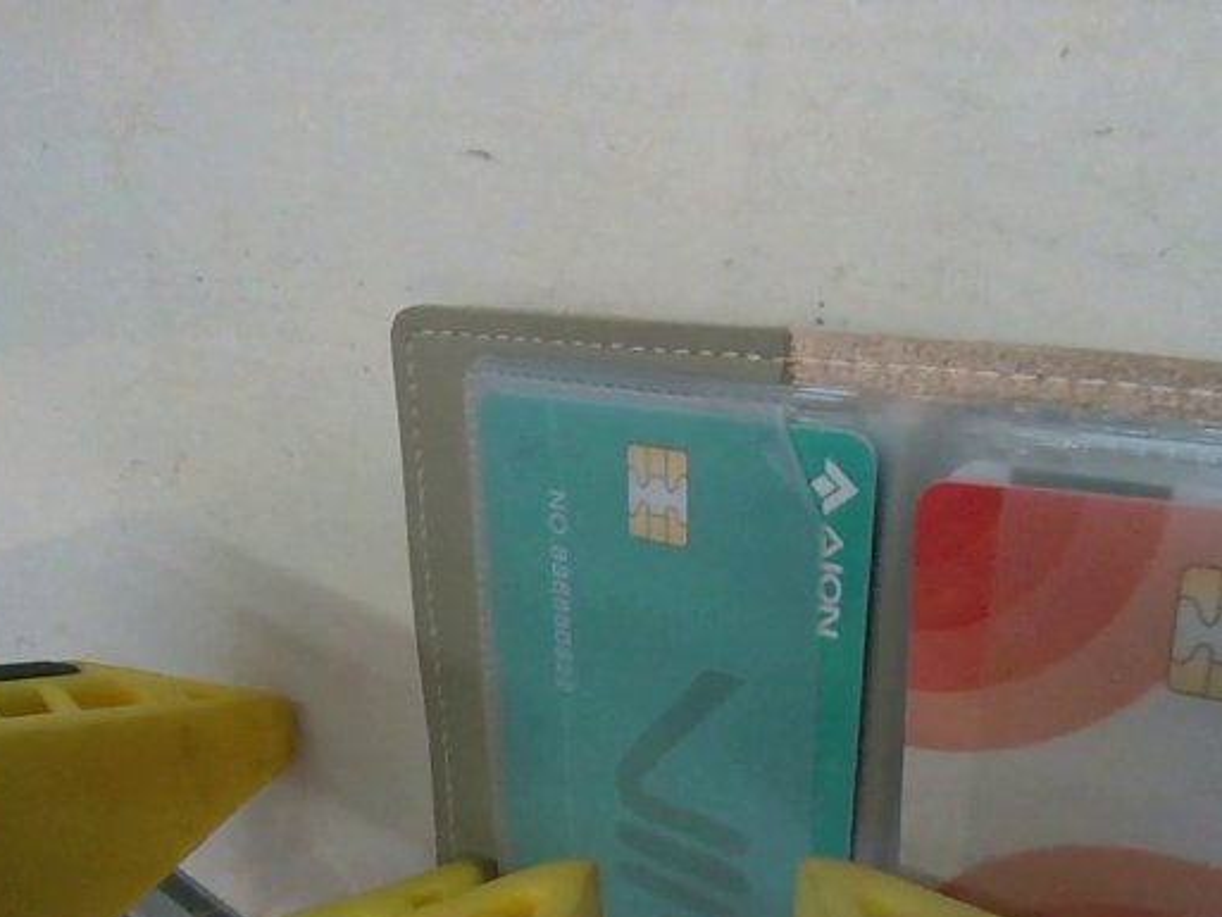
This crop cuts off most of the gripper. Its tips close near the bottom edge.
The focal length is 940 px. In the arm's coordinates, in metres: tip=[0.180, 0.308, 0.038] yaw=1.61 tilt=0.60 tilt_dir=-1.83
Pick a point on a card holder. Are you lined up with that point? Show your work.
Card holder: pixel (434, 596)
Going straight down, the gripper lands at: (791, 817)
Offset right in the picture: about -0.066 m
Offset up in the picture: about 0.014 m
Picture right, in the arm's axes = (cos(yaw), sin(yaw)) = (cos(1.61), sin(1.61)) = (-0.039, 0.999)
Picture up, in the arm's axes = (-sin(yaw), cos(yaw)) = (-0.999, -0.039)
Move = offset right * picture right + offset up * picture up = -0.066 * (-0.039, 0.999) + 0.014 * (-0.999, -0.039) = (-0.011, -0.066) m
Target = tip + move = (0.180, 0.308) + (-0.011, -0.066) = (0.169, 0.242) m
Length of the move = sqrt((-0.011)^2 + (-0.066)^2) = 0.067 m
Lined up (within 0.02 m)? 0.067 >= 0.02, so no
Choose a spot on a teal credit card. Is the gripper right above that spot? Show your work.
Teal credit card: pixel (691, 691)
Going straight down, the gripper lands at: (791, 817)
Offset right in the picture: about -0.015 m
Offset up in the picture: about 0.012 m
Picture right, in the arm's axes = (cos(yaw), sin(yaw)) = (cos(1.61), sin(1.61)) = (-0.039, 0.999)
Picture up, in the arm's axes = (-sin(yaw), cos(yaw)) = (-0.999, -0.039)
Move = offset right * picture right + offset up * picture up = -0.015 * (-0.039, 0.999) + 0.012 * (-0.999, -0.039) = (-0.011, -0.015) m
Target = tip + move = (0.180, 0.308) + (-0.011, -0.015) = (0.169, 0.293) m
Length of the move = sqrt((-0.011)^2 + (-0.015)^2) = 0.019 m
Lined up (within 0.02 m)? 0.019 < 0.02, so yes
